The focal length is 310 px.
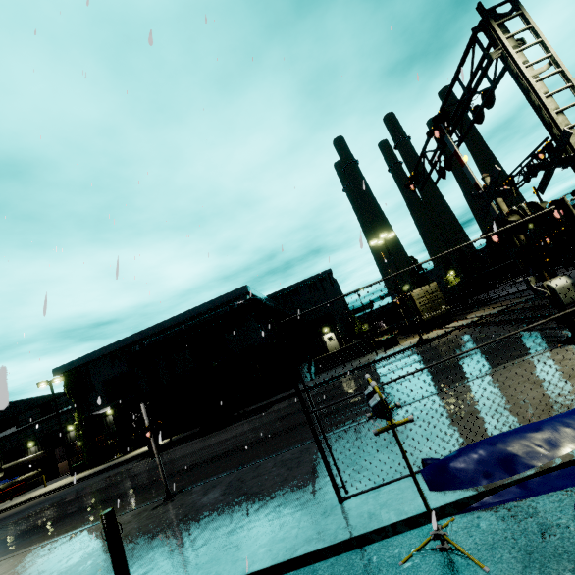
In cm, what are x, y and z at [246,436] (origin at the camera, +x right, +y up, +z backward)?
(-203, -752, -1562)

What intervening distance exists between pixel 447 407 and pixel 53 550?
11233 millimetres

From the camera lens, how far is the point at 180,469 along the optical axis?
14.1 meters

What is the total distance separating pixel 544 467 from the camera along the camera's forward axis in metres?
3.73

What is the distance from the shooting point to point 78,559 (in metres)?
7.12

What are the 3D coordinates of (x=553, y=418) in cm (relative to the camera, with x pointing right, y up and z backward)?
(374, -185, -430)

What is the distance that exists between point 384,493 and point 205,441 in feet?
58.8

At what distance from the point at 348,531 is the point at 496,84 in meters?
12.4

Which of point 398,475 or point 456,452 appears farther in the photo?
point 398,475

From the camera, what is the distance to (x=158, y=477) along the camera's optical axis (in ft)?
47.1

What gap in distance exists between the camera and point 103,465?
29.0 metres

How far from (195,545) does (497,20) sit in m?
14.0

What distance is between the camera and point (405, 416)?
774 centimetres

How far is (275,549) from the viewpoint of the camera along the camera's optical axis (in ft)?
14.2

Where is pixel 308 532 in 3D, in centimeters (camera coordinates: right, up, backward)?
(31, -353, -441)

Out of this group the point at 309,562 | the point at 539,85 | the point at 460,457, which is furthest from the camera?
the point at 539,85

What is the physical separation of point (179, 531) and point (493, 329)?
17.4 m

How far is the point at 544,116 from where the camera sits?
26.3 ft

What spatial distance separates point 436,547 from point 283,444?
8365 millimetres

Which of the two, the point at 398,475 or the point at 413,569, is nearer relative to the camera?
the point at 413,569

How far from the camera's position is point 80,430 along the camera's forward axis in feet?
103

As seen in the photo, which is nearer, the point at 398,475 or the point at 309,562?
the point at 309,562

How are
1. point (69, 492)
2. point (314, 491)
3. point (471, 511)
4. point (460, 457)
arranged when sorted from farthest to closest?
point (69, 492) → point (314, 491) → point (460, 457) → point (471, 511)
